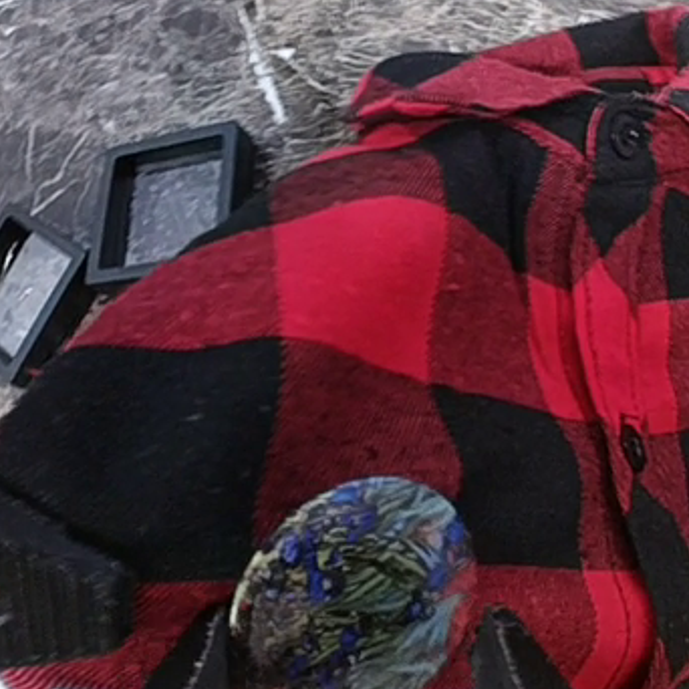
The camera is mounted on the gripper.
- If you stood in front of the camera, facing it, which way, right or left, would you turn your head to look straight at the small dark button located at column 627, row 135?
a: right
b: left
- b: left
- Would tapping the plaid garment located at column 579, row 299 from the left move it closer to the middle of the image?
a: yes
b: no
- b: no
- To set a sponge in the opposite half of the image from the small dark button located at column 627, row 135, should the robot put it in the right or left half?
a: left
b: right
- a: left
